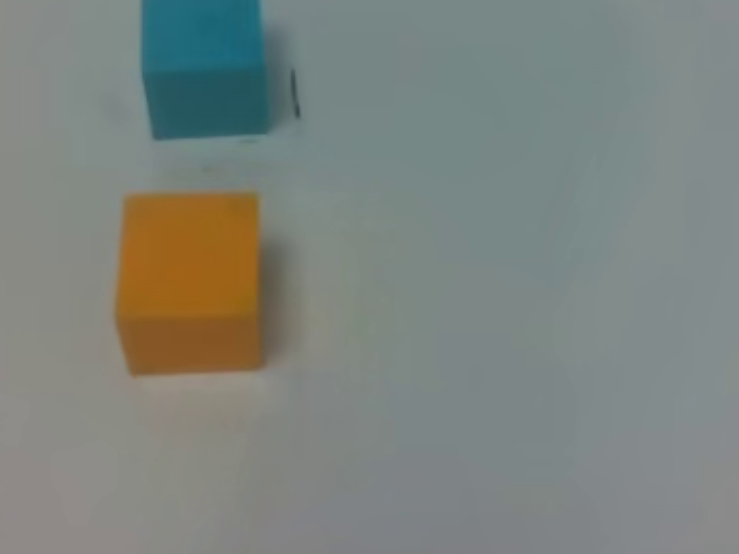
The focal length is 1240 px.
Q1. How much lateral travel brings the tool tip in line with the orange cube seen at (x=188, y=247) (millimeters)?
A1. Left by 58 mm.

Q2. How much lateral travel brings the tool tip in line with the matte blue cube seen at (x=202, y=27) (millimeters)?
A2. Left by 59 mm.

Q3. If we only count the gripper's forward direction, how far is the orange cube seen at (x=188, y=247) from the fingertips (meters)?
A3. 0.223 m.

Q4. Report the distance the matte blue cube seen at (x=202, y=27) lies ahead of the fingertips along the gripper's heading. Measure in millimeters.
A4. 292 mm.

